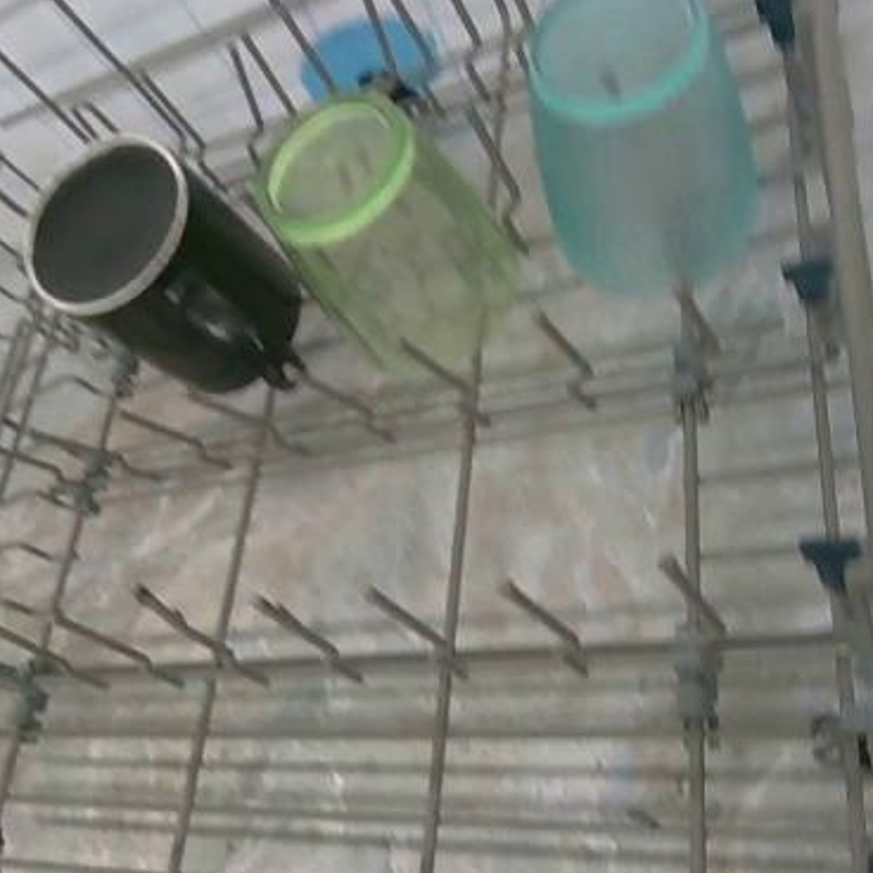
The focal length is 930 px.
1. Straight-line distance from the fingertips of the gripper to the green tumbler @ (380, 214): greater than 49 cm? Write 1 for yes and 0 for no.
0
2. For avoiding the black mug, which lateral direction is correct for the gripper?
right
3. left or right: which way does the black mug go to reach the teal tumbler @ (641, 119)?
right
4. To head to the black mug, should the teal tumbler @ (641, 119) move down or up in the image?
down
